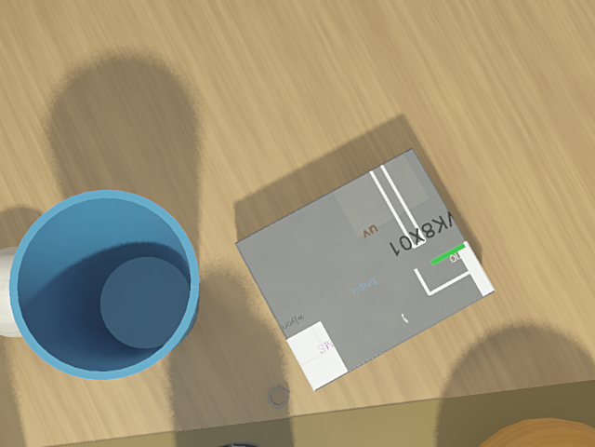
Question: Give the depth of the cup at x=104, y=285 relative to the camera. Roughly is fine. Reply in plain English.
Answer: The cup at x=104, y=285 lies at roughly 43 centimetres from the camera.

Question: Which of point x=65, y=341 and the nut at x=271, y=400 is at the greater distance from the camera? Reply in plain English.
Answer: As for point x=65, y=341 and the nut at x=271, y=400, the farther away is the nut at x=271, y=400.

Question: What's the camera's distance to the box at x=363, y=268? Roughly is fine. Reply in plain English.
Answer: The estimated depth of the box at x=363, y=268 from the camera is 41 centimetres.

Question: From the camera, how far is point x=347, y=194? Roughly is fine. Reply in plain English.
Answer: The range from the camera to point x=347, y=194 is 41 centimetres.

